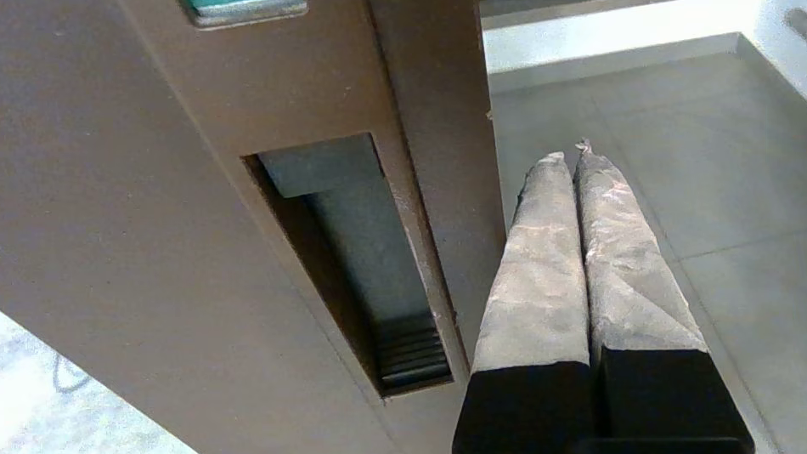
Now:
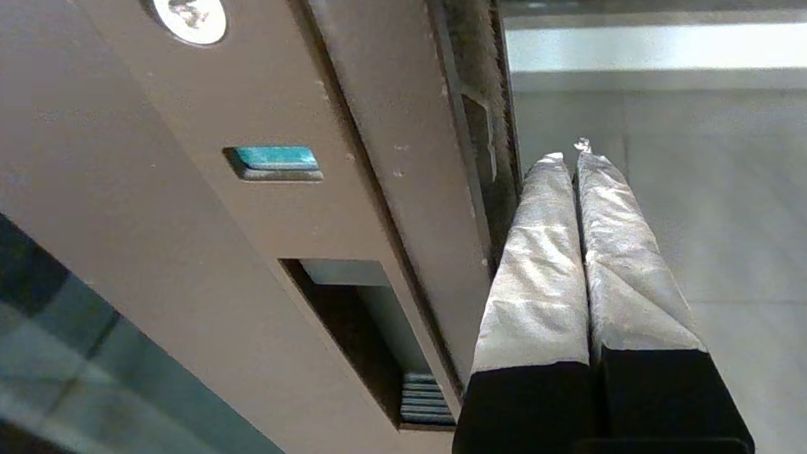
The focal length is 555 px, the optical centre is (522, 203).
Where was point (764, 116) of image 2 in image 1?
[549, 107]
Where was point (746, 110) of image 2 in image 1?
[532, 105]
